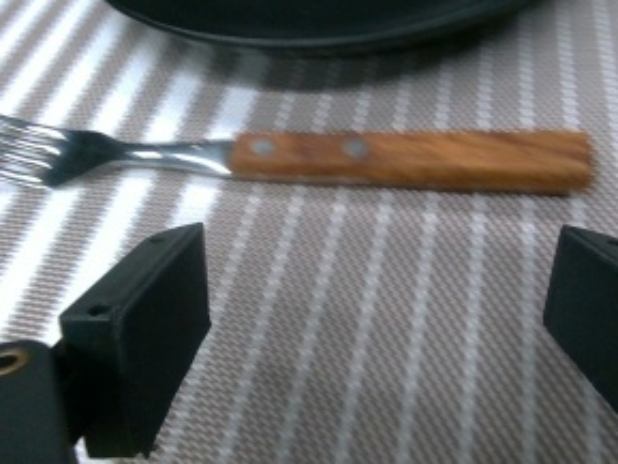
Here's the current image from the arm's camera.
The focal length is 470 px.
**Question:** Does the right side of the frame lie nearer to the brown handle than the left side does?
**Answer:** yes

**Question:** If someone blew on the brown handle from the side facing away from the middle of the photo, which way would it drift in the image, right or left?
**Answer:** left

